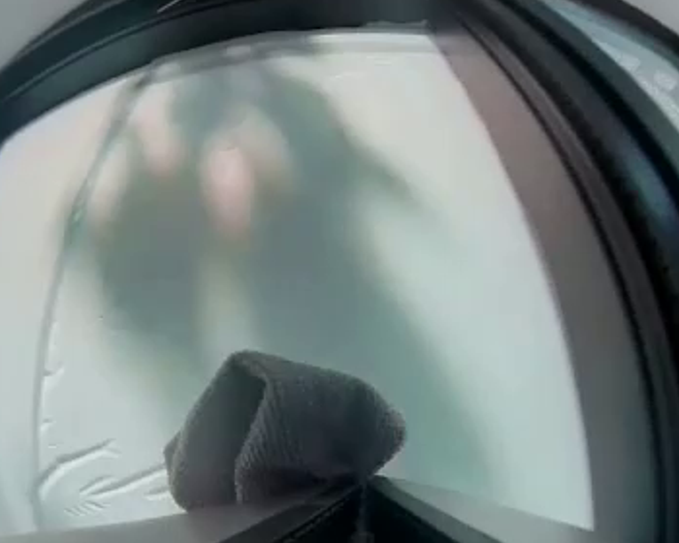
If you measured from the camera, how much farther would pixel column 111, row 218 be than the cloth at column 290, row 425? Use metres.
roughly 0.140 meters
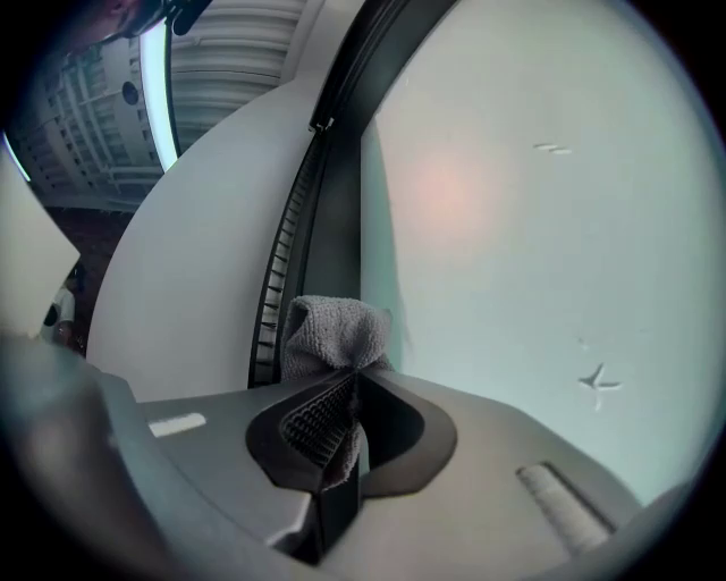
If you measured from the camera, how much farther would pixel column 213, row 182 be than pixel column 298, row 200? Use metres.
roughly 0.053 meters
